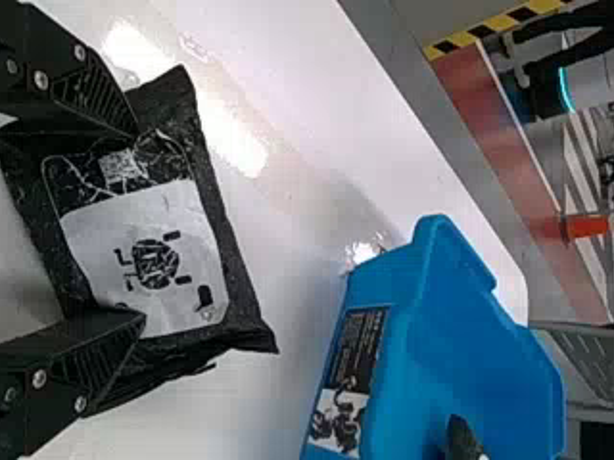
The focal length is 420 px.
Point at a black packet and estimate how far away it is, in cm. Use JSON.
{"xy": [119, 206], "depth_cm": 16.7}
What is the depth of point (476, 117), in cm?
281.8
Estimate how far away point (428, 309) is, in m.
0.359
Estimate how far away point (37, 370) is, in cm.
10.8
